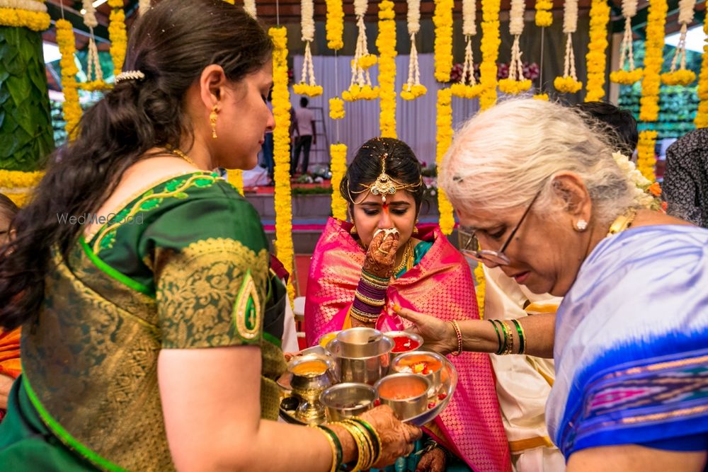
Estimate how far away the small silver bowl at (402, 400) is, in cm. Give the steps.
Edge pixels: (374, 386), (430, 386)
Real span ≈ 15.2 cm
Apparent span = 430 - 374 = 56 px
Focal length ≈ 530 px
Distance from the camera = focal length · real span / apparent span = 530 · 15.2 / 56 = 143.9 cm
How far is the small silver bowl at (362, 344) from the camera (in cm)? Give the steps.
Edge pixels: (337, 344), (386, 338)
Real span ≈ 15.7 cm
Apparent span = √((386 - 337)² + (344 - 338)²) = 49 px
Distance from the camera = focal length · real span / apparent span = 530 · 15.7 / 49 = 169.8 cm
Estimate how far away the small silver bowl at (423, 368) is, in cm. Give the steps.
Edge pixels: (393, 358), (443, 382)
Real span ≈ 16.8 cm
Apparent span = √((443 - 393)² + (382 - 358)²) = 55 px
Distance from the camera = focal length · real span / apparent span = 530 · 16.8 / 55 = 161.9 cm
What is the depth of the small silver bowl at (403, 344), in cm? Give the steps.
Edge pixels: (388, 337), (421, 337)
Real span ≈ 11.2 cm
Apparent span = 421 - 388 = 33 px
Distance from the camera = focal length · real span / apparent span = 530 · 11.2 / 33 = 179.9 cm
